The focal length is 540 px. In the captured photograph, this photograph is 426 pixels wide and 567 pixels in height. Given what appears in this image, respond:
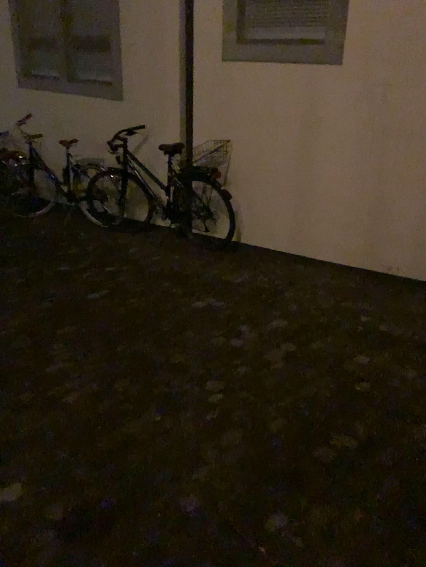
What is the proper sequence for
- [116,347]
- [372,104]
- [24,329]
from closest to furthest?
[116,347] → [24,329] → [372,104]

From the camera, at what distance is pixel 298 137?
402 centimetres

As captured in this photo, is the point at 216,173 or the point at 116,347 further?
the point at 216,173

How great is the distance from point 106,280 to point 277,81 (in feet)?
6.48

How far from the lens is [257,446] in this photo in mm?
2176

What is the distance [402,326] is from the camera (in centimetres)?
318

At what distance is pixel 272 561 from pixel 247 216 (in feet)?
10.7

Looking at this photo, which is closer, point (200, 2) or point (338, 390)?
point (338, 390)

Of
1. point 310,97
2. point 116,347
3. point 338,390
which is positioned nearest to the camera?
point 338,390

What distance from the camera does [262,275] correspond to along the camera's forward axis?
410 centimetres

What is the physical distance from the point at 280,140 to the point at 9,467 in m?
3.02

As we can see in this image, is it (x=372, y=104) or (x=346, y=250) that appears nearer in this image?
(x=372, y=104)

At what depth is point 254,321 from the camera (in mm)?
3339

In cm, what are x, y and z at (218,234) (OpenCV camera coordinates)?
(5, -42, 461)

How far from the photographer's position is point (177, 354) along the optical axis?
296 centimetres

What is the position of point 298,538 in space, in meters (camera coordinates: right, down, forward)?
(0.27, 0.81, 1.73)

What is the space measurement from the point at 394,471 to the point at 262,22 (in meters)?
3.34

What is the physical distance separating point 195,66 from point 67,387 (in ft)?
10.1

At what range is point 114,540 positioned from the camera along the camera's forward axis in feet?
5.73

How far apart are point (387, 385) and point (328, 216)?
1754mm

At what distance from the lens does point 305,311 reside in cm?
344

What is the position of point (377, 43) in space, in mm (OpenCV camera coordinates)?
(1049, -1536, 3405)

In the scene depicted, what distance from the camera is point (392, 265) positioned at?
3.80 m
